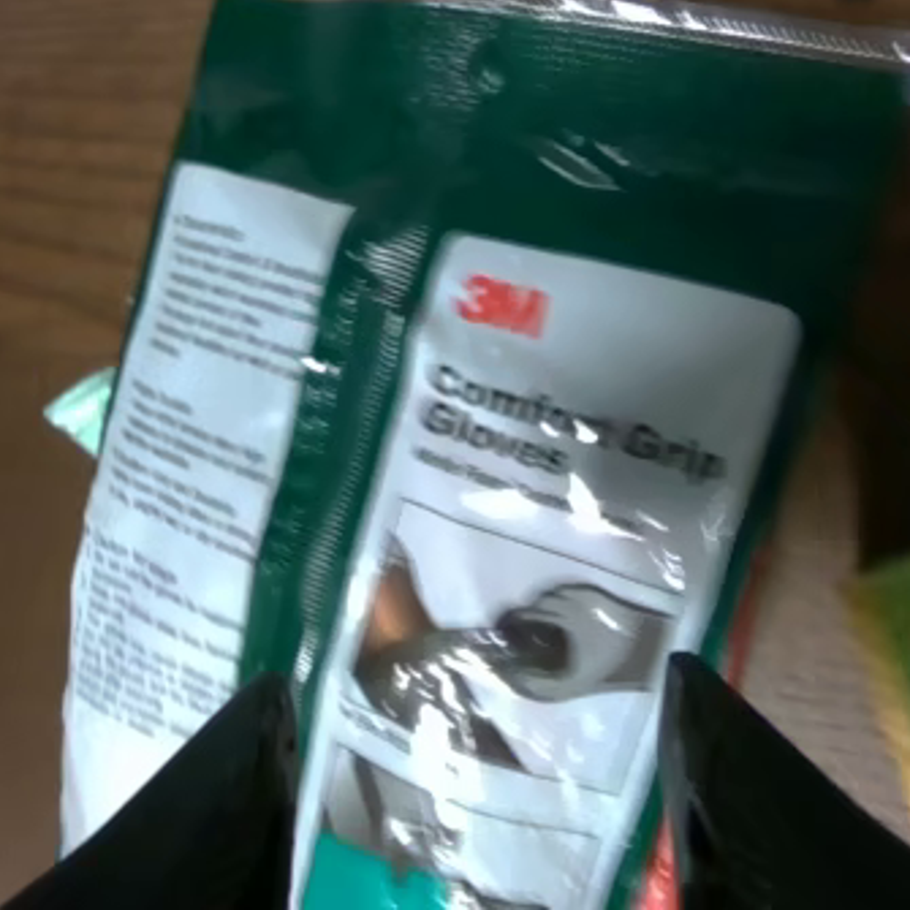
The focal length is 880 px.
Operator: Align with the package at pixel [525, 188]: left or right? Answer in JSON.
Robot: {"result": "right"}
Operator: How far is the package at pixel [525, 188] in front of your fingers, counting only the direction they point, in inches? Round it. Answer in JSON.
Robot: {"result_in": 3}
